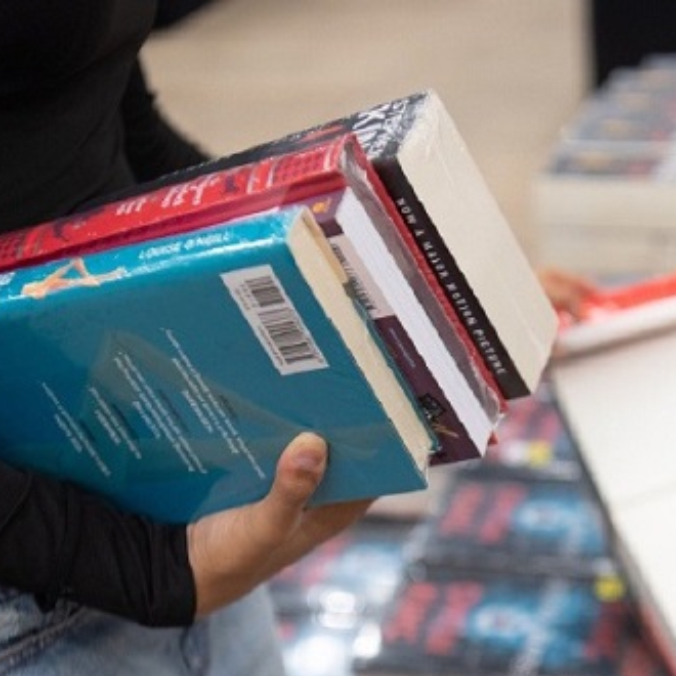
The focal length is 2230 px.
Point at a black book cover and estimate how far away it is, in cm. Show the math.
Pixel: (517, 636)
Opposite edges: (382, 623), (656, 656)
Span in the image = √((656 − 382)² + (656 − 623)²) = 276 px
Actual span ≈ 14.6 cm
Depth = focal length × actual span / span in the image = 2230 × 14.6 / 276 = 118.0 cm
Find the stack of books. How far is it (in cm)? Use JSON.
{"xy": [252, 324], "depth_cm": 82.3}
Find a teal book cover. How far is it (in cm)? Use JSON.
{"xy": [175, 369], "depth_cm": 85.2}
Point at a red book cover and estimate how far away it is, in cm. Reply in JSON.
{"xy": [244, 199], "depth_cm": 82.1}
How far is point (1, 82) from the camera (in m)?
0.84
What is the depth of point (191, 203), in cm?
83.3
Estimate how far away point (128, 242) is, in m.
0.84
